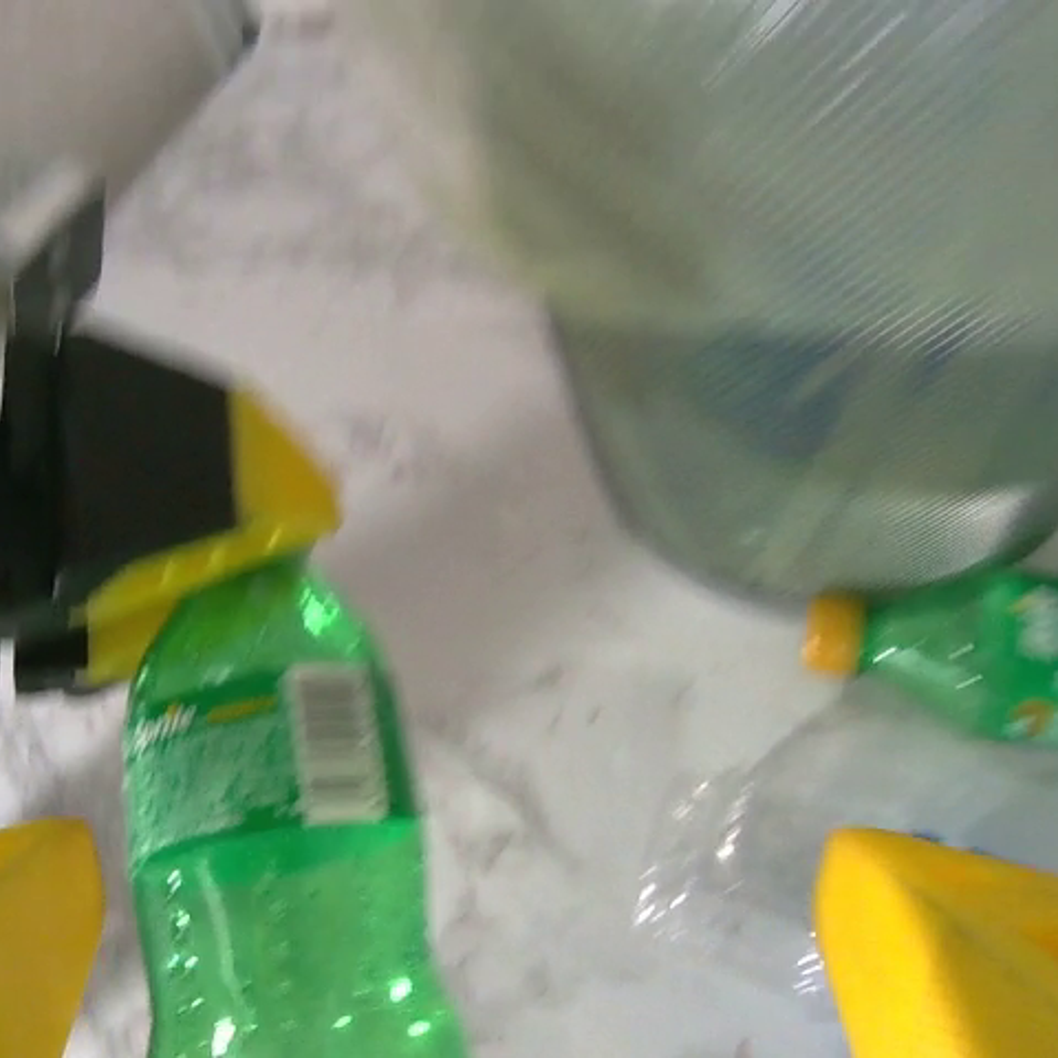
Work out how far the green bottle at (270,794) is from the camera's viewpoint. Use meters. approximately 0.159 meters
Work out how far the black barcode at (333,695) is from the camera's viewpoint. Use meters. approximately 0.171 meters
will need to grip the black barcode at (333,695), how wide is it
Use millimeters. approximately 17 millimeters
